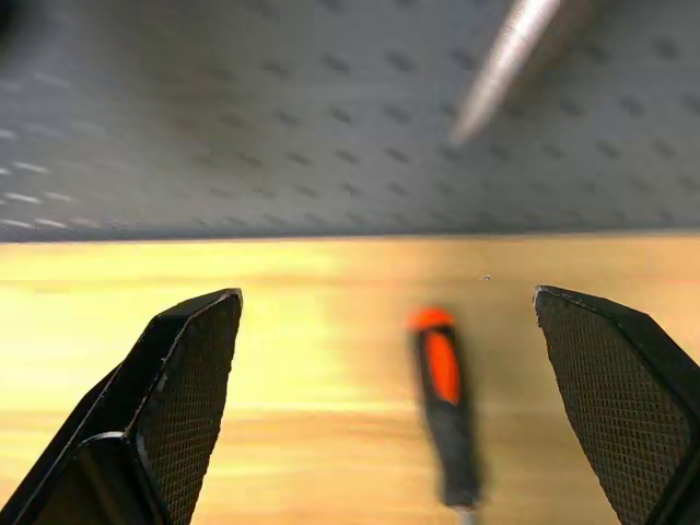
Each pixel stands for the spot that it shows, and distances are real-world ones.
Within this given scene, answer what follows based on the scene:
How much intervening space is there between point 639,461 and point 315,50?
163mm

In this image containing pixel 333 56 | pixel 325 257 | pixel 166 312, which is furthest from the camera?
pixel 325 257

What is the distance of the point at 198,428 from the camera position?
0.07 metres

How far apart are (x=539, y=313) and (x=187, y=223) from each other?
24.7 centimetres

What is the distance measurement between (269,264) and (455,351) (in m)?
0.13

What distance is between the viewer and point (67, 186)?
0.856ft

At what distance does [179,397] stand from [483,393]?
0.18 metres

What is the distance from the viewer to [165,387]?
0.06 m

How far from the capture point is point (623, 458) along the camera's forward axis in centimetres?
7.0

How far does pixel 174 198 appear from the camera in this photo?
0.27m

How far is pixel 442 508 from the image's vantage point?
7.68 inches

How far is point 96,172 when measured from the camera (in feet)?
0.81

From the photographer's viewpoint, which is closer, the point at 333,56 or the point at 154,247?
the point at 333,56

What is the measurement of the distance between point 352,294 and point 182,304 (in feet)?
0.58

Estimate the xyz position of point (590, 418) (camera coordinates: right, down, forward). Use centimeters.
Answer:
(4.6, 2.9, 8.0)

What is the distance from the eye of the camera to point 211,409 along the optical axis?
81 millimetres

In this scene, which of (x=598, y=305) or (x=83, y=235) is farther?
(x=83, y=235)

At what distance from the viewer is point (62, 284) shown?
0.927 feet

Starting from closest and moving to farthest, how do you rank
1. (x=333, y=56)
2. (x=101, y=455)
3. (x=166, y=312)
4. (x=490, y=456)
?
(x=101, y=455) → (x=166, y=312) → (x=333, y=56) → (x=490, y=456)

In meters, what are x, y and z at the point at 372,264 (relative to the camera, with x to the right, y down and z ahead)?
(0.016, 0.000, 0.270)

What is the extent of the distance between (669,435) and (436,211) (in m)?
0.21

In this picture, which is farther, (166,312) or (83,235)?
(83,235)

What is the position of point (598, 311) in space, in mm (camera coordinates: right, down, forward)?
(46, 9, 78)
